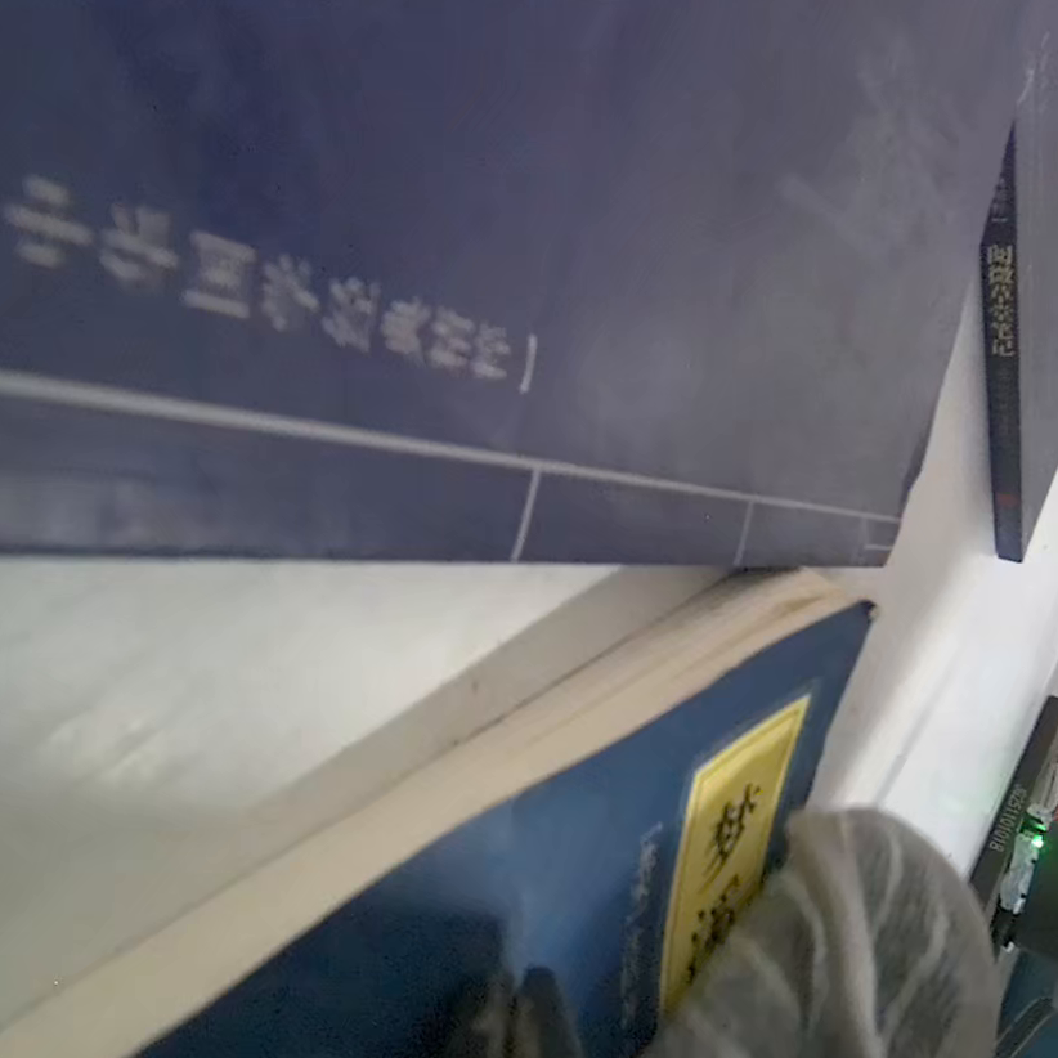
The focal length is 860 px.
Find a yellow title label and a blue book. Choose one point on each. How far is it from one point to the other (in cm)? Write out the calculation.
Yellow title label: at (736, 787), depth ≈ 12.7 cm
Blue book: at (341, 160), depth ≈ 5.3 cm
Difference in the image plane ≈ 7.1 cm
Depth difference = 12.7 − 5.3 = 7.4 cm
Distance = √(difference in the image plane² + depth difference²) = √(7.1² + 7.4²) = 10.3 cm
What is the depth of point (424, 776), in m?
0.085
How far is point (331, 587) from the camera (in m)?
0.070
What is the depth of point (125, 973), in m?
0.064
